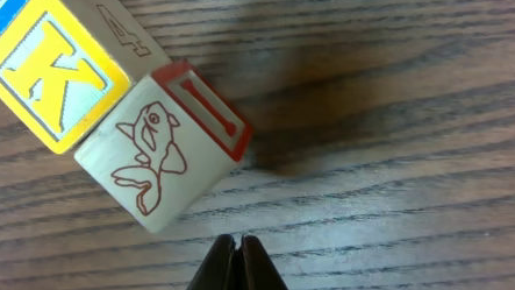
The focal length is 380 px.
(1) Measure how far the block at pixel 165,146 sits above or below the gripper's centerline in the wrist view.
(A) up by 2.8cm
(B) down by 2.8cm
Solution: (A)
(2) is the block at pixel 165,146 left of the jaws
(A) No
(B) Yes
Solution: (B)
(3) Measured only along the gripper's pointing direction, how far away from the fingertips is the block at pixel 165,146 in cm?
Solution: 0.6cm
